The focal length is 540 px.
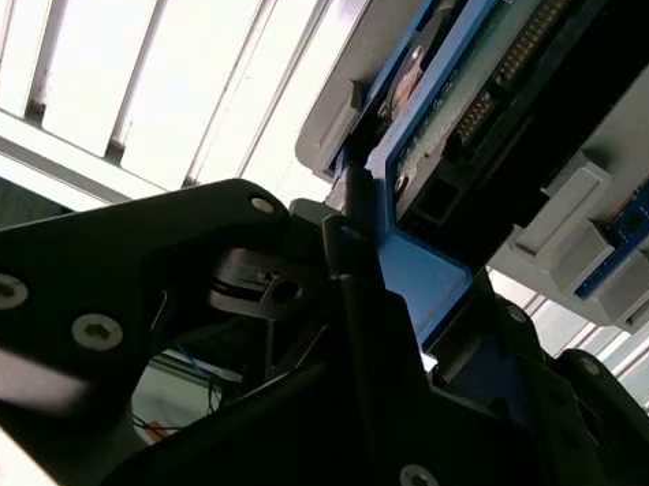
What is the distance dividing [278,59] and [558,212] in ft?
0.49

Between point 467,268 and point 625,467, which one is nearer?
point 625,467

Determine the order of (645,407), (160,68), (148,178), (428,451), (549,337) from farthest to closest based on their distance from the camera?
(645,407)
(549,337)
(148,178)
(160,68)
(428,451)

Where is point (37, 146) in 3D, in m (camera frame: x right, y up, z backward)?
(-0.143, 0.048, -0.282)

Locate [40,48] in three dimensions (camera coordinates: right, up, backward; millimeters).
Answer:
(-128, 88, -255)

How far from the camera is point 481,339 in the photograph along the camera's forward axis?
114 millimetres

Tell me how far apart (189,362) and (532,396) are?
113.7 cm

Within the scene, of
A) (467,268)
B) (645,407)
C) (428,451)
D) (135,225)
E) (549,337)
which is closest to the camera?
(428,451)

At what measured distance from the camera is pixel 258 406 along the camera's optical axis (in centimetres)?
7.3

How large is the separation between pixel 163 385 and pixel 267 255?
4.290 ft

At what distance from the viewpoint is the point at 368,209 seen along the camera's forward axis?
5.13 inches

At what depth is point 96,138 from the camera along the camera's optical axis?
276mm

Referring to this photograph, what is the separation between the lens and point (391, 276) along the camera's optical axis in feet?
0.40

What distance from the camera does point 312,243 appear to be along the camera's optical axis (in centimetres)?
11.4

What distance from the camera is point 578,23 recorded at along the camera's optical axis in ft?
0.31

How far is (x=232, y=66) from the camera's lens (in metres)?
0.25

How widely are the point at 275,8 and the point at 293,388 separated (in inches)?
8.00

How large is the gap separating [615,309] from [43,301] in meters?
0.28

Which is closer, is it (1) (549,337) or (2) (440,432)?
(2) (440,432)

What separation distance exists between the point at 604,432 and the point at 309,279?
0.06 m

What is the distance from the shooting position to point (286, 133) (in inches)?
10.48

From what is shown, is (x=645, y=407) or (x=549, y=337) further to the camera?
(x=645, y=407)

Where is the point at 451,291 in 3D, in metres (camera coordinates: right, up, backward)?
(0.029, -0.011, -0.121)
